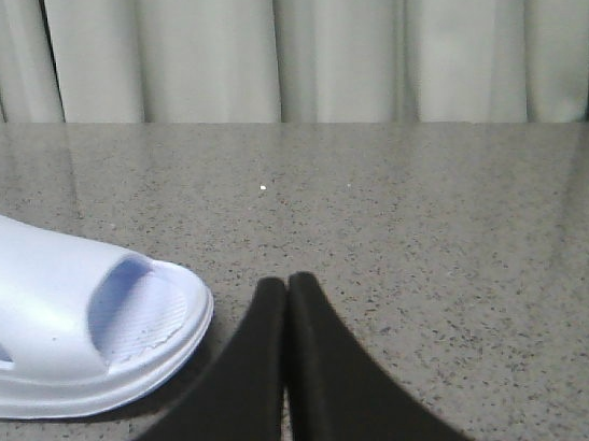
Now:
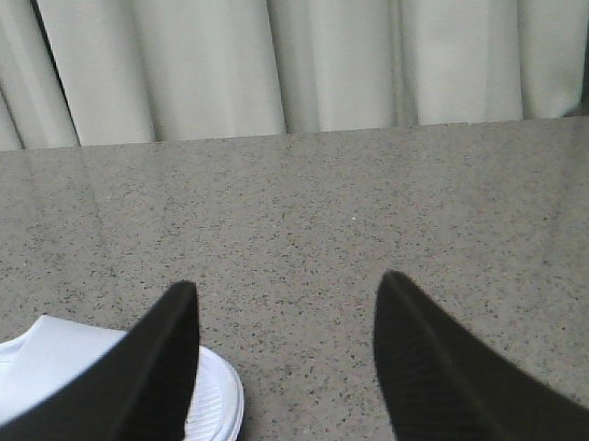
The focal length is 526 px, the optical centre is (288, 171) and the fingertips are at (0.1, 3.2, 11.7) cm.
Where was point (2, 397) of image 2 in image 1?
out of view
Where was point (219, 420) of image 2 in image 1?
[182, 319]
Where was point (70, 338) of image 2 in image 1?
[15, 231]
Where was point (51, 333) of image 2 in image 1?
out of view
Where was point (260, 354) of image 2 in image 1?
[236, 287]
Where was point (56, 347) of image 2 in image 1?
out of view
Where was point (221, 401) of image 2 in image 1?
[187, 304]
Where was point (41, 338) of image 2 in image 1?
out of view
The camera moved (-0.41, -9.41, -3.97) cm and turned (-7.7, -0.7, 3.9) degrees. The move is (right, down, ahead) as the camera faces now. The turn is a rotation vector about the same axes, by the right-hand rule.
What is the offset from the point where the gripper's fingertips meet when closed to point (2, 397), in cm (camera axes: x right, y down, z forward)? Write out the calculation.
Same point in image 1: out of view, so can't triangulate
Depth ~ 26.4 cm
Right of the camera ~ -14.2 cm
Down from the camera ~ 11.2 cm
From the fingertips = (right, down, depth) - fingertips = (-14.2, 11.2, 26.4) - (0.1, 3.2, 11.7) = (-14.3, 8.0, 14.7) cm
Between the fingers? no
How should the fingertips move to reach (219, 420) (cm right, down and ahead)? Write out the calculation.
Same point in image 1: (182, 319)
Lens distortion: small
With the camera's turn undone = (182, 319) rotated by (7.7, 0.7, -3.9) degrees = (199, 251)
Shift in y = 251 - 420 = -169 px
Pixels from centre = 251 - 171 = 80 px
Depth = (focal length * move down - pixels from centre * move ahead) / shift = (526 * (-9.41) - 80 * (-3.97)) / (-169) = (-4949.66 - (-317.6)) / (-169) = -4632.06 / (-169) = 27.4 cm
Right of the camera ~ -3.6 cm
Down from the camera ~ 12.8 cm
From the fingertips = (right, down, depth) - fingertips = (-3.6, 12.8, 27.4) - (0.1, 3.2, 11.7) = (-3.7, 9.6, 15.7) cm
Between the fingers? no
